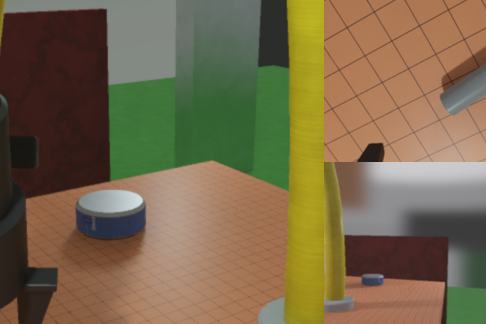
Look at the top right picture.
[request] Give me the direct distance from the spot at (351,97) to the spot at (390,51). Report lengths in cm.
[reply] 3.7 cm.
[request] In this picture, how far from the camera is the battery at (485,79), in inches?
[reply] 6.3 in.
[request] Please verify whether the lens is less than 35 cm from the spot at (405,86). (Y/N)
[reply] Y.
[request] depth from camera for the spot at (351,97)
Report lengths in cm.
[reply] 19.4 cm.
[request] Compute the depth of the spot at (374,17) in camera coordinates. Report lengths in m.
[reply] 0.177 m.
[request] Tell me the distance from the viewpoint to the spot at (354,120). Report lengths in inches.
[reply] 7.8 in.
